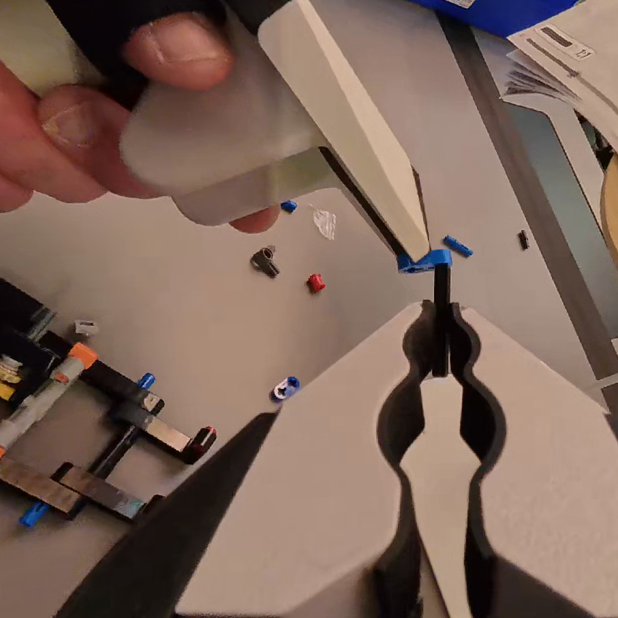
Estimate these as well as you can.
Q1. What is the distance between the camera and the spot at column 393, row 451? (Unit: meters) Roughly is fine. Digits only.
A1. 0.09

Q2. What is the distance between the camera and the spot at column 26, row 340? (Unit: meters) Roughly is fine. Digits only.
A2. 0.23

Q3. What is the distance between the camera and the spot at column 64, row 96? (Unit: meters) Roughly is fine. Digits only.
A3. 0.17

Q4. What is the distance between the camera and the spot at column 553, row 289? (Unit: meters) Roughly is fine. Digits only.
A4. 0.43

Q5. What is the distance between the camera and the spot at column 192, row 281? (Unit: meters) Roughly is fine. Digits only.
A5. 0.30

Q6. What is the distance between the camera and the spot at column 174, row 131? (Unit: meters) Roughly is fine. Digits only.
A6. 0.15

